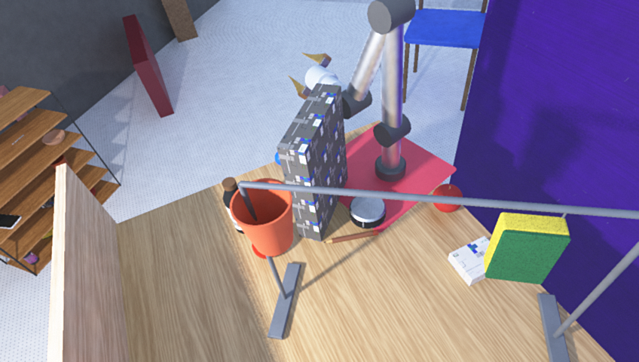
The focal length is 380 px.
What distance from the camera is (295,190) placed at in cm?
49.4

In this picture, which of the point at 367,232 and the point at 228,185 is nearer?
the point at 228,185

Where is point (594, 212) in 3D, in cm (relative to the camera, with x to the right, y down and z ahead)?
(30.6, 3.5, 42.1)

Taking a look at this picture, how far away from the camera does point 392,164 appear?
932 mm

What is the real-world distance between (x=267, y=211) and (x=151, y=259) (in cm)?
46.0

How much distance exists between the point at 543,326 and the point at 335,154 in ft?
1.684

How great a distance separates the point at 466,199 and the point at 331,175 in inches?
16.32

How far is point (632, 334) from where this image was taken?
3.342 feet

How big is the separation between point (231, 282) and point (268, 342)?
160 millimetres

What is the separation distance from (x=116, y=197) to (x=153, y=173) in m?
0.252

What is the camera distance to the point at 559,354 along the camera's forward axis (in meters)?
0.644

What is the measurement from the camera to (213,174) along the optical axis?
2.282 meters

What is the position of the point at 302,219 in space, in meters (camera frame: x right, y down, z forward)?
(-0.037, 0.084, 0.820)

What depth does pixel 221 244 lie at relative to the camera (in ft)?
2.912

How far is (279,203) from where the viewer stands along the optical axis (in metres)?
0.558

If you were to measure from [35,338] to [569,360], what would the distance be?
2036mm

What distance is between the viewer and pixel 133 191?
2255 mm

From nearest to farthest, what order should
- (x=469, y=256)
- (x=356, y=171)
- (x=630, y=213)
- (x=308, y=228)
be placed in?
(x=630, y=213) < (x=469, y=256) < (x=308, y=228) < (x=356, y=171)

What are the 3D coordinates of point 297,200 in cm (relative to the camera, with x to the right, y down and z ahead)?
(-4.5, 3.9, 77.2)

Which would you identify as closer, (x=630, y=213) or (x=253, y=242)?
(x=630, y=213)

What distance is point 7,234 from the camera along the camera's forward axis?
1758mm

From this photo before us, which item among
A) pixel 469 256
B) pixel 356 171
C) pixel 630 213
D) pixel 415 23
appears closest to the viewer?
pixel 630 213
